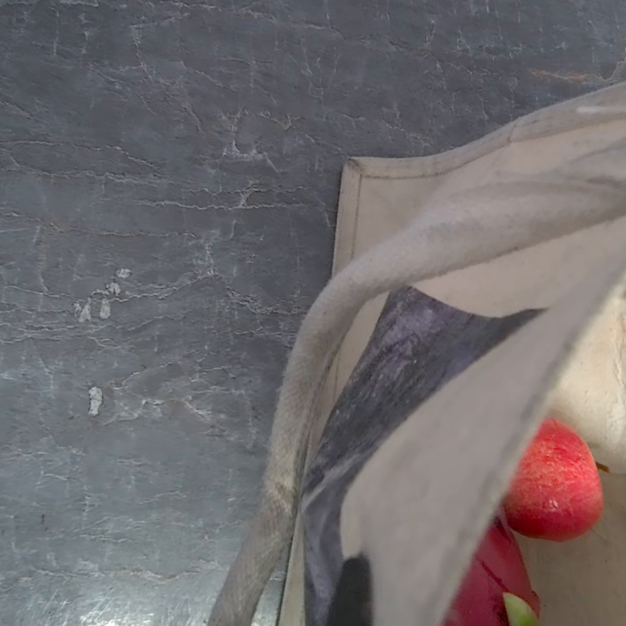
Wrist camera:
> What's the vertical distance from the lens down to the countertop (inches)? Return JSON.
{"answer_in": 12.8}
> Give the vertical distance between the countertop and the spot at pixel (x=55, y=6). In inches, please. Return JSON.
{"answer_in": 0.0}
